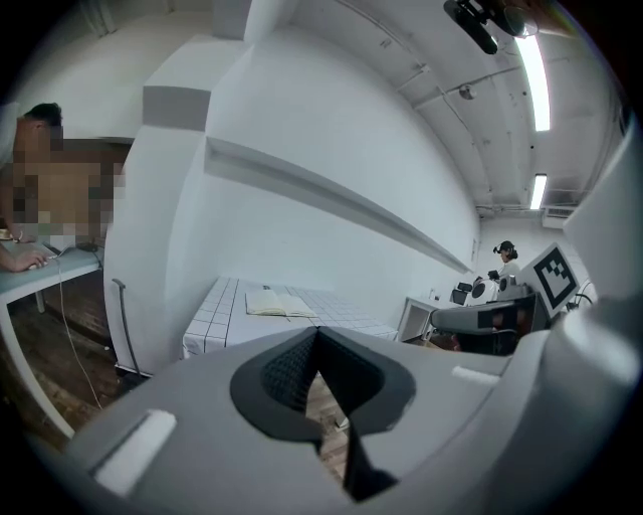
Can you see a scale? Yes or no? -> No.
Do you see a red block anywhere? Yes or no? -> No.
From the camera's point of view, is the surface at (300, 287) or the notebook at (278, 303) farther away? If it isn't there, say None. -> The surface at (300, 287).
